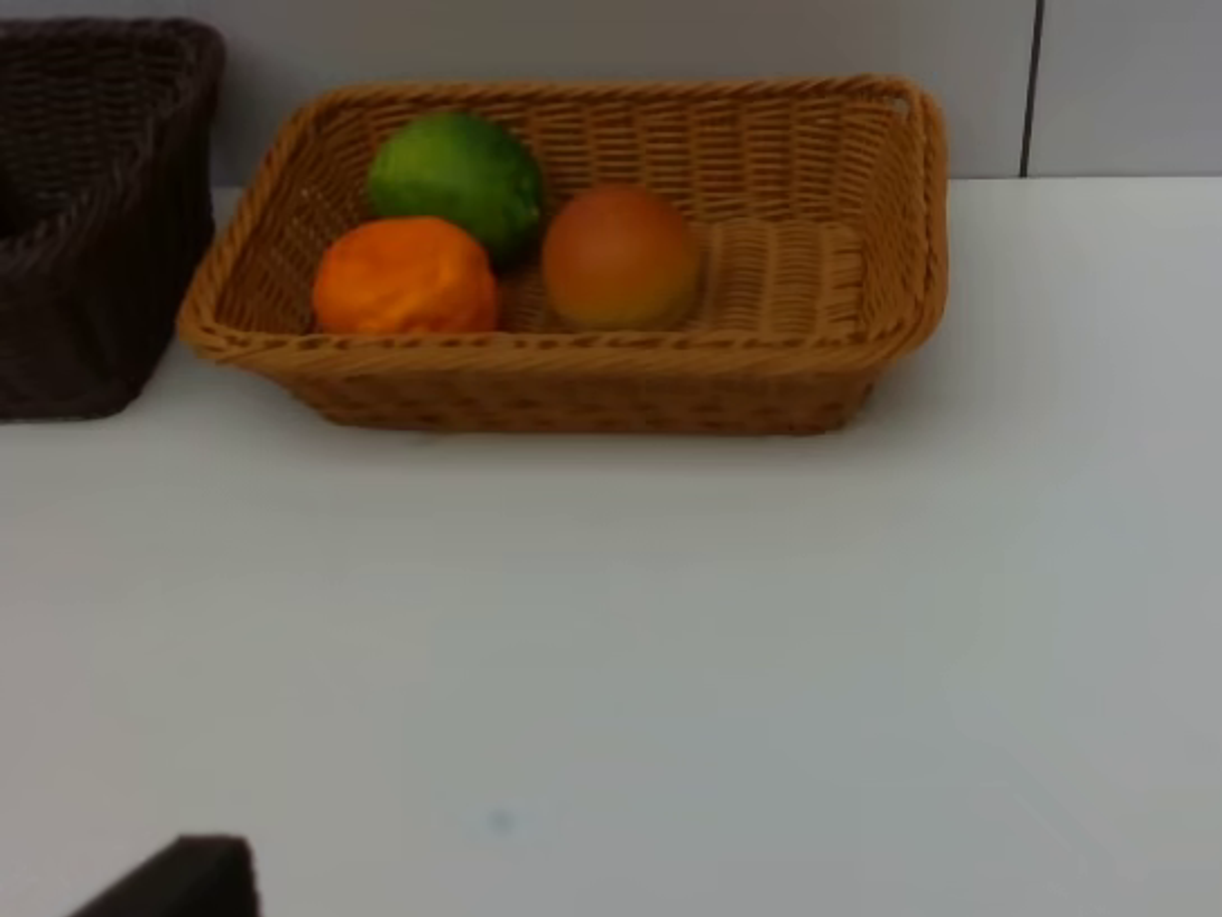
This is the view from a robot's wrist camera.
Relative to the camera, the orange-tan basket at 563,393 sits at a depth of 52.9 centimeters.
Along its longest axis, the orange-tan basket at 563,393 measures 29.3 centimeters.
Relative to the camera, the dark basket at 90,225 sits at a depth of 52.3 centimeters.
